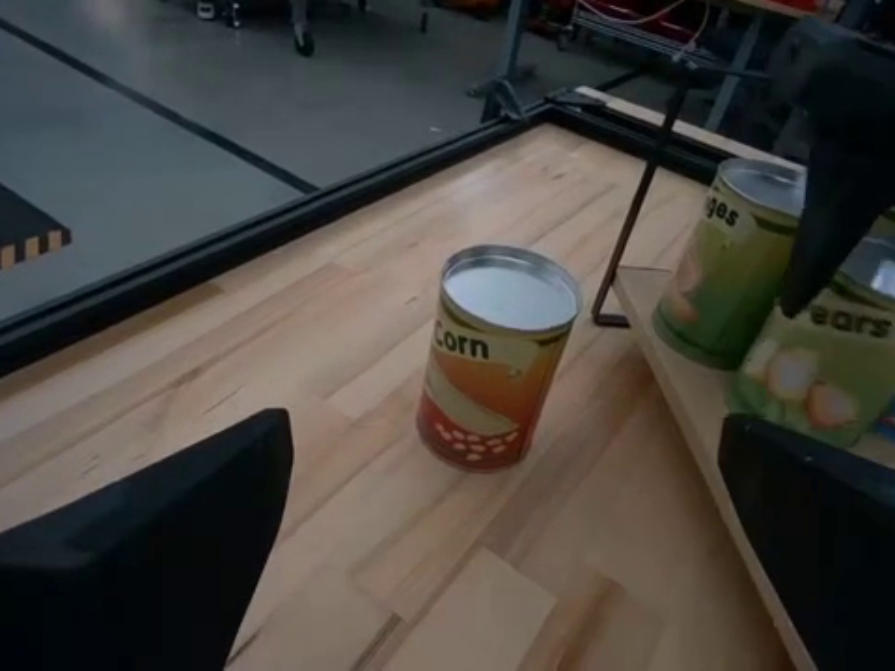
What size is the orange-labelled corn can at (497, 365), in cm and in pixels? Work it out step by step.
Real size ≈ 11.7 cm
Edge pixels: (478, 469), (519, 247)
Size in pixels = √((519 − 478)² + (469 − 247)²) = 226 px
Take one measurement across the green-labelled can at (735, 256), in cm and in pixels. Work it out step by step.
Real size ≈ 11.4 cm
Edge pixels: (692, 356), (777, 164)
Size in pixels = √((777 − 692)² + (356 − 164)²) = 210 px
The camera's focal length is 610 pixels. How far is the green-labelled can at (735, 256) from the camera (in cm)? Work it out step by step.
Depth = focal length × real size ÷ size in pixels = 610 × 11.4 ÷ 210 = 33.1 cm
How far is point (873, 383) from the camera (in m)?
0.26
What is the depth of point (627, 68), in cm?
410.6
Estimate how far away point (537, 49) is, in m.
4.10
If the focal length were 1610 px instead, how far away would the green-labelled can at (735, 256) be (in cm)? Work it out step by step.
Depth = focal length × real size ÷ size in pixels = 1610 × 11.4 ÷ 210 = 87.4 cm
